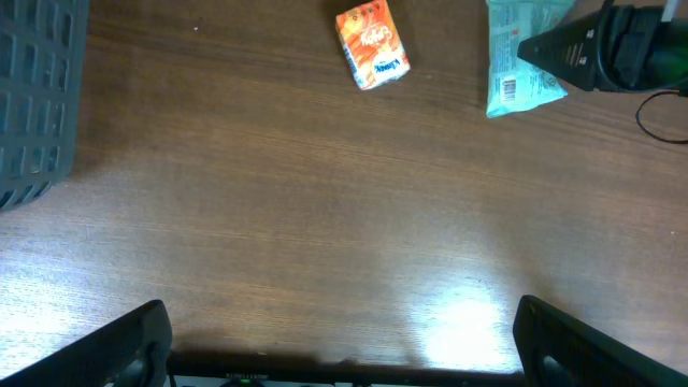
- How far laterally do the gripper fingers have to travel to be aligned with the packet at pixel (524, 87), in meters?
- Right 0.189 meters.
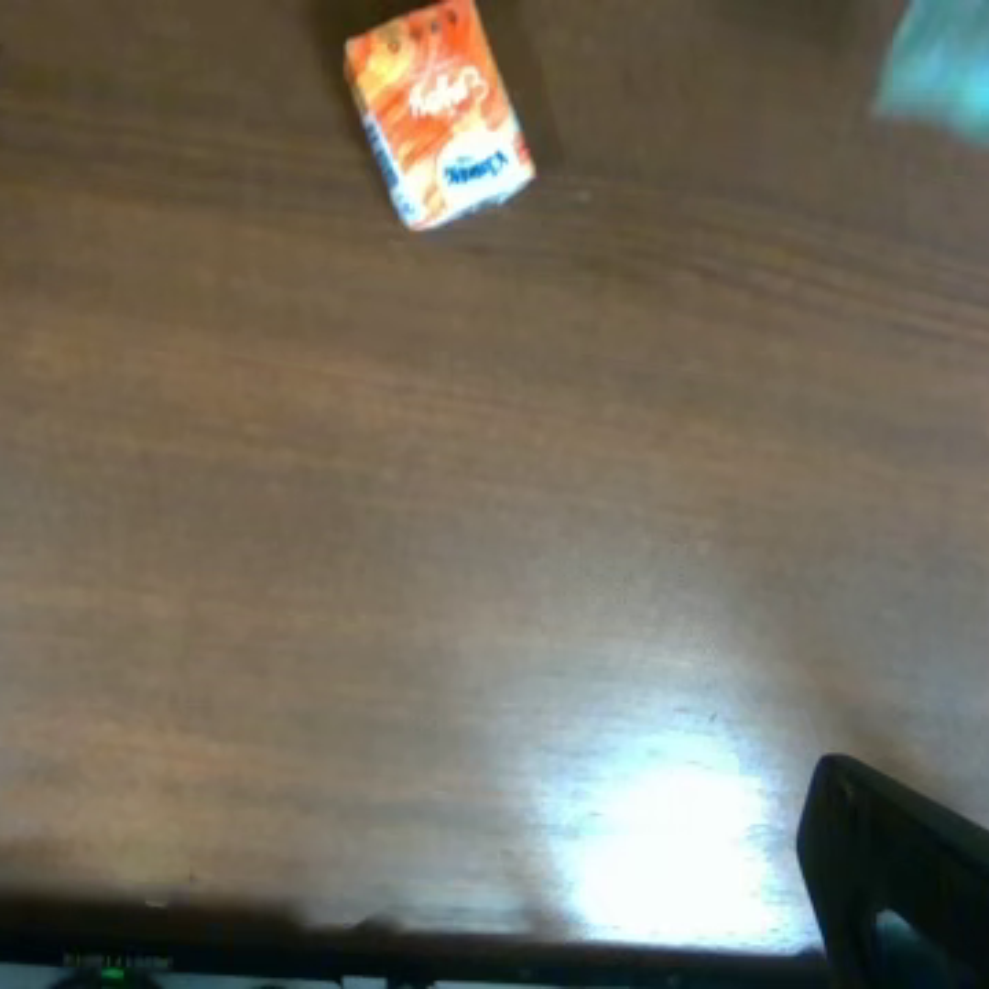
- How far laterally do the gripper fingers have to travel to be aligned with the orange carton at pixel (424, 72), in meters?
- Right 0.022 meters.
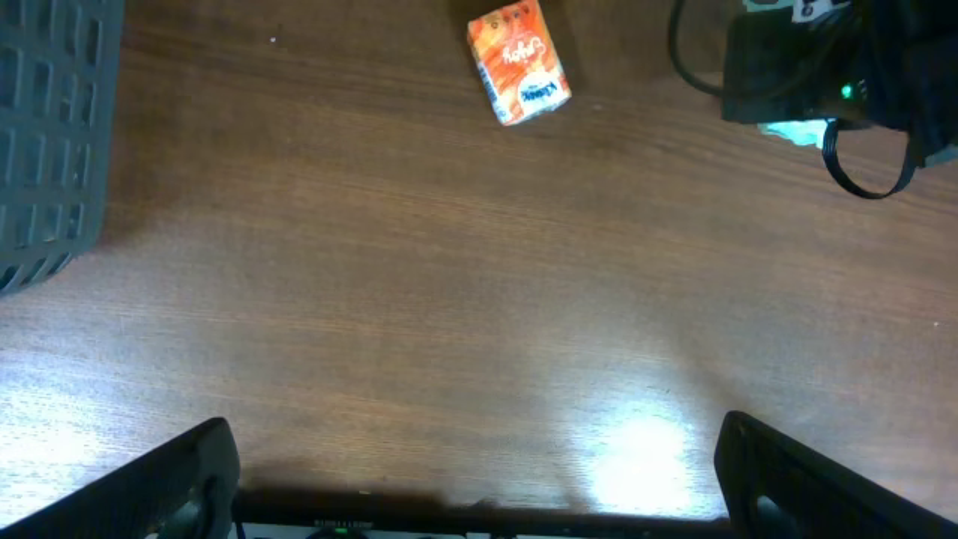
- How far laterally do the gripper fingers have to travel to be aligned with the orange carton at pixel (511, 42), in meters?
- Right 0.022 meters.
